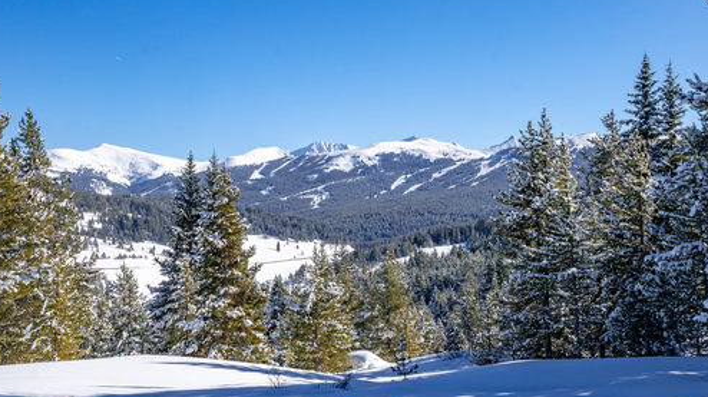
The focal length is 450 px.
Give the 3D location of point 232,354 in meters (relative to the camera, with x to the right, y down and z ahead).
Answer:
(-5.80, 7.47, 21.59)

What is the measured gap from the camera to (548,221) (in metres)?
21.3

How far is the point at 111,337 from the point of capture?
1569 inches

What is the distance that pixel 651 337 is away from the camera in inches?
793

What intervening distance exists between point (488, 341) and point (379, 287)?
1227 centimetres

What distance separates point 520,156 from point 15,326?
22867 millimetres

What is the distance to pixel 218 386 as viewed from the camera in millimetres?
8829

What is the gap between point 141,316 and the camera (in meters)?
37.6

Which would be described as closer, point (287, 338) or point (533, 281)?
point (533, 281)

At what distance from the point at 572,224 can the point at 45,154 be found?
1110 inches

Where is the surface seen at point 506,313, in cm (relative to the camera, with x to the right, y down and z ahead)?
(809, 608, 2420)

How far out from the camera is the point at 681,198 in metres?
16.9

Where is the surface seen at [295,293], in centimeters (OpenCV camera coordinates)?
(-402, 653, 3124)

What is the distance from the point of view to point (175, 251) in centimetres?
2583

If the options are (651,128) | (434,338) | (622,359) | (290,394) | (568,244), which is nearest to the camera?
(290,394)

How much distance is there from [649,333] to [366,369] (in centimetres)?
2039

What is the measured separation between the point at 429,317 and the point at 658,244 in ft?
161

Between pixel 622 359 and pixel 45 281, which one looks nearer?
pixel 622 359

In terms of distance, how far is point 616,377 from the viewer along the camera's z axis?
8.91 metres

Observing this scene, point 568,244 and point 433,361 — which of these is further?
point 433,361

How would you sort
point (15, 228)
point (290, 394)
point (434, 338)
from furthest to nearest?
1. point (434, 338)
2. point (15, 228)
3. point (290, 394)

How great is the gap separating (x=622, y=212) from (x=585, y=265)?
282 centimetres

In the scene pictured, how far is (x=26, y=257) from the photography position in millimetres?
17173
